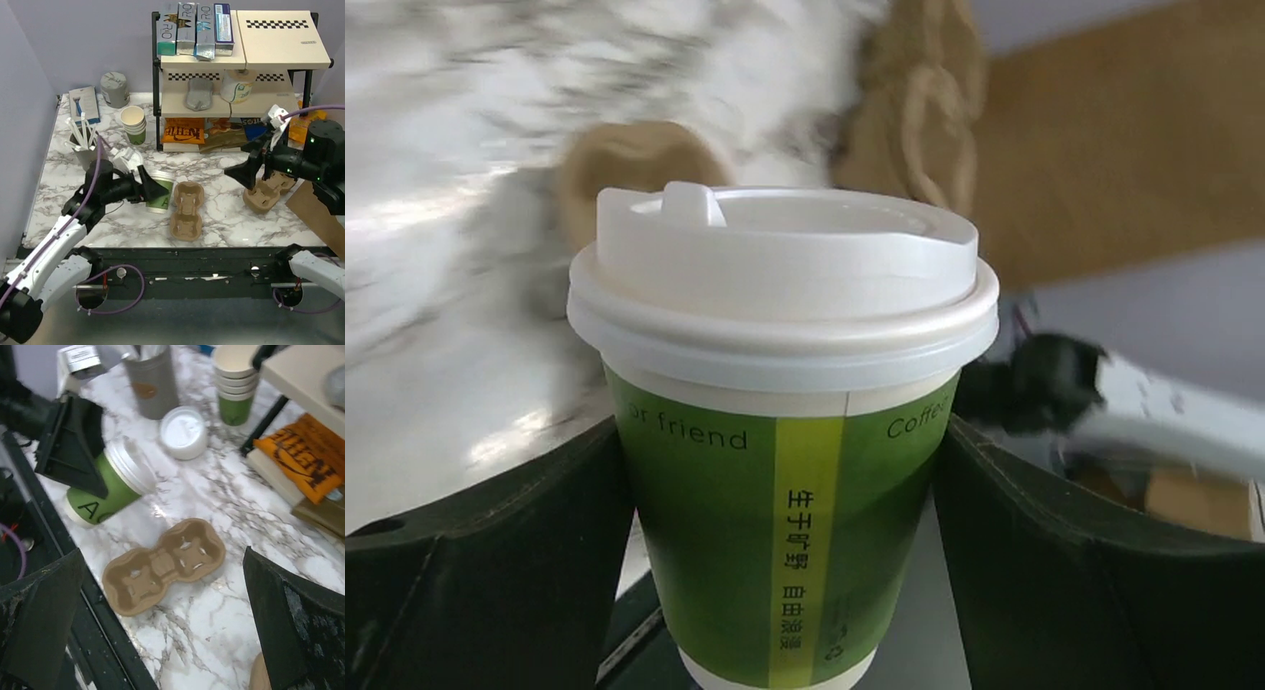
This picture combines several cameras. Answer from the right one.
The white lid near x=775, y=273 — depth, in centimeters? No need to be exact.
Somewhere near 8 centimeters.
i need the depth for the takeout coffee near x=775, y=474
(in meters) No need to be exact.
It's about 0.10 meters away.
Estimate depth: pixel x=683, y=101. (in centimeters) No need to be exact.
Estimated at 35 centimeters.
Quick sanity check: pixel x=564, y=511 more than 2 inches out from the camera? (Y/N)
Y
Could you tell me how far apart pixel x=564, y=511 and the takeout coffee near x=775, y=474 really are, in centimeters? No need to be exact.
Around 4 centimeters, point to point.
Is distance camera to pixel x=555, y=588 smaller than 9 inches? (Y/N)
Y
